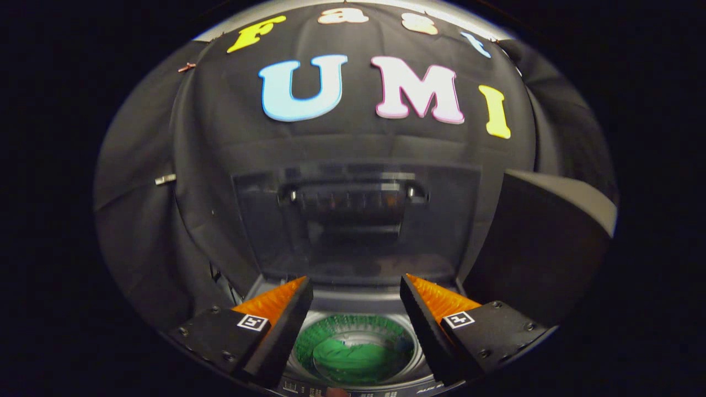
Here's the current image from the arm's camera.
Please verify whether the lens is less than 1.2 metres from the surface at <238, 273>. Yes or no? yes
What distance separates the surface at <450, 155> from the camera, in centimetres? 59.7 centimetres
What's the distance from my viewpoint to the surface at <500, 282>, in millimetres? 183 millimetres
